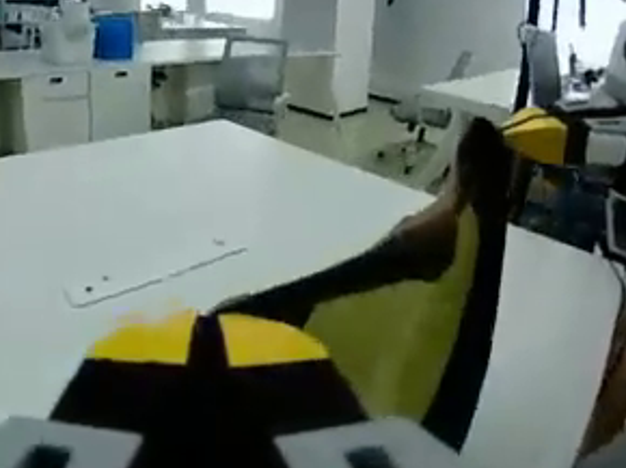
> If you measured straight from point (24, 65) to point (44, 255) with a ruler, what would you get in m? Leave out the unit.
2.14
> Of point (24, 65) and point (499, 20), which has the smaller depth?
point (24, 65)
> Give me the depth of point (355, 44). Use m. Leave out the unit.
4.56
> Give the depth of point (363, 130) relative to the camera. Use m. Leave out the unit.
4.49
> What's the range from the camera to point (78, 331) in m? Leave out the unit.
0.49
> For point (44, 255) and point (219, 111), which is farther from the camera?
point (219, 111)
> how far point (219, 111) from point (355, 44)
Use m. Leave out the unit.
2.37
